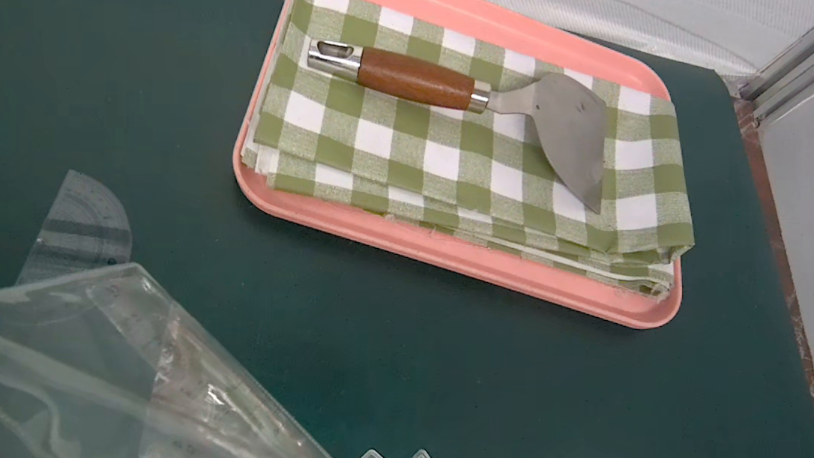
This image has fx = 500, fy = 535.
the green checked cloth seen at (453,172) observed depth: 34.7 cm
